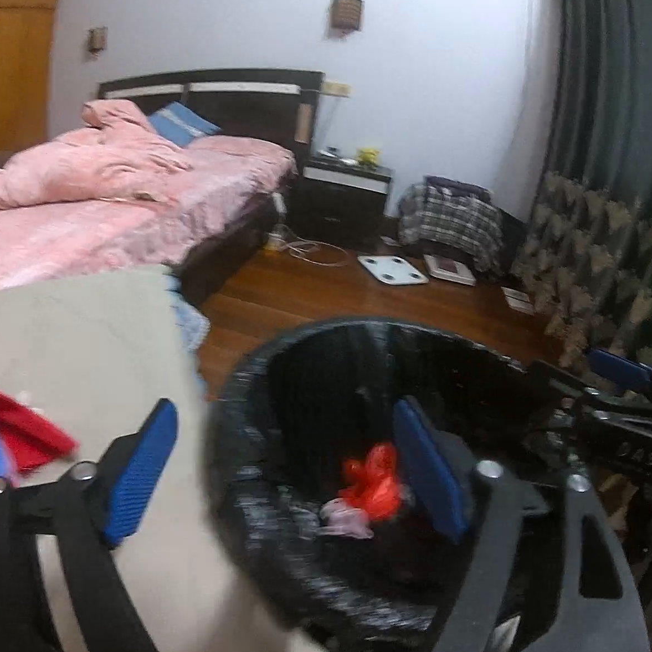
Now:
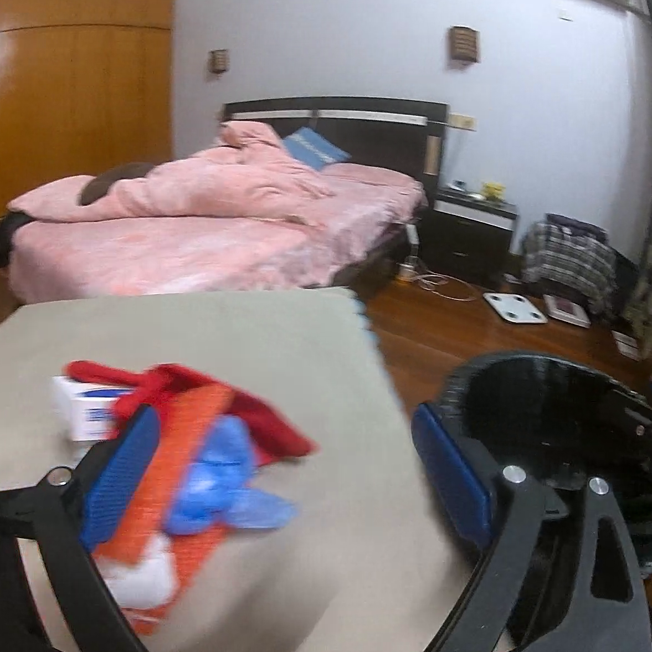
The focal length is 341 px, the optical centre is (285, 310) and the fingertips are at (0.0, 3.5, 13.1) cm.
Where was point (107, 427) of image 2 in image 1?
out of view
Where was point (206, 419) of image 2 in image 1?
out of view
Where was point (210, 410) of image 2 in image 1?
out of view
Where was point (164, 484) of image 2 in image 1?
out of view
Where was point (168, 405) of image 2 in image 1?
out of view
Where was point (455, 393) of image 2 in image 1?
[247, 375]
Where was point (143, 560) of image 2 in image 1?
out of view
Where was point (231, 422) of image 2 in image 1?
out of view
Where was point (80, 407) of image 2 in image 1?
out of view
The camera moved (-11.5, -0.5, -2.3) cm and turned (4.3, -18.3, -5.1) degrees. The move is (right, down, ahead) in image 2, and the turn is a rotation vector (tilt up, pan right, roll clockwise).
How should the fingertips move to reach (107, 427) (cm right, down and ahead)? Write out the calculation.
Same point in image 1: out of view, so can't triangulate
Estimated depth ≈ 20.3 cm
Right of the camera ≈ -12.4 cm
Down from the camera ≈ 8.2 cm
Offset = (right, down, depth) − fingertips = (-12.4, 8.2, 20.3) − (0.0, 3.5, 13.1) = (-12.4, 4.7, 7.2) cm
Between the fingers? no
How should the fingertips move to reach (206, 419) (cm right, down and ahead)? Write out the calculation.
Same point in image 1: out of view, so can't triangulate
Estimated depth ≈ 19.6 cm
Right of the camera ≈ -4.8 cm
Down from the camera ≈ 6.6 cm
Offset = (right, down, depth) − fingertips = (-4.8, 6.6, 19.6) − (0.0, 3.5, 13.1) = (-4.8, 3.1, 6.5) cm
Between the fingers? no
